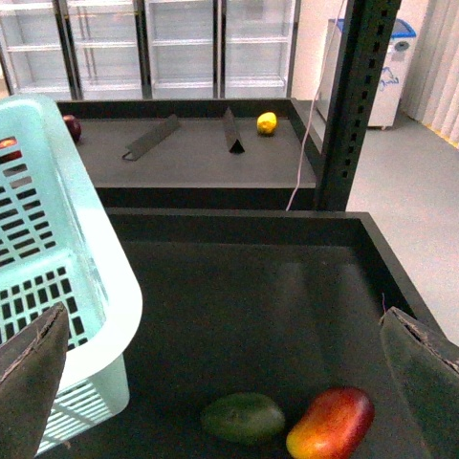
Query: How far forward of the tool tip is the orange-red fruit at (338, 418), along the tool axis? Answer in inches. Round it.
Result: That'd be 8 inches.
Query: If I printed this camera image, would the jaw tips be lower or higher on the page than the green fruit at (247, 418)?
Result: In the camera image, the jaw tips appear higher than the green fruit at (247, 418).
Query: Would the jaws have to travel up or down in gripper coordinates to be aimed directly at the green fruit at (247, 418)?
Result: To aim directly at the green fruit at (247, 418), the end effector must shift, in its own frame, down.
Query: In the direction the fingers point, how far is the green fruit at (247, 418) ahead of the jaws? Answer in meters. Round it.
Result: Roughly 0.21 meters.
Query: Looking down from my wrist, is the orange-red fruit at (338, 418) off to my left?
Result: No.
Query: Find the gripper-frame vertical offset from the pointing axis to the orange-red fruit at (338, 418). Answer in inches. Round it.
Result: The gripper's vertical error to the orange-red fruit at (338, 418), expressed in its own frame, is 14 inches down.
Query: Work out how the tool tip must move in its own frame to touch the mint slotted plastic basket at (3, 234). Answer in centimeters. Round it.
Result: The gripper should go 22 centimeters to the left, 14 centimeters down and 28 centimeters forward.
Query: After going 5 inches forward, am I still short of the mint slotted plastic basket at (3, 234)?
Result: Yes.
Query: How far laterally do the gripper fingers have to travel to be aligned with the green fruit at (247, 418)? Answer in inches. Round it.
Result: It's 2 inches to the right.
